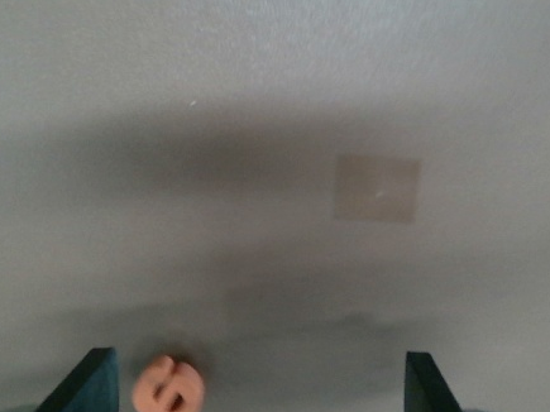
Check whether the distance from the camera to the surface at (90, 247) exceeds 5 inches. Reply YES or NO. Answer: YES
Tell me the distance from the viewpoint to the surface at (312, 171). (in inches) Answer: 6.8
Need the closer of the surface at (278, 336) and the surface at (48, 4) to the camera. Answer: surface at (48, 4)
